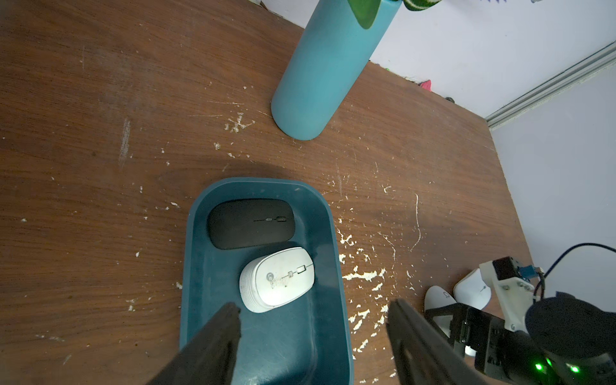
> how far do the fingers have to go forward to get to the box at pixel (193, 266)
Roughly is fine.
Looks like 9 cm.
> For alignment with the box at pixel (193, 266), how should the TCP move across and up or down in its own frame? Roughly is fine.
You'd move 11 cm left and 7 cm down.
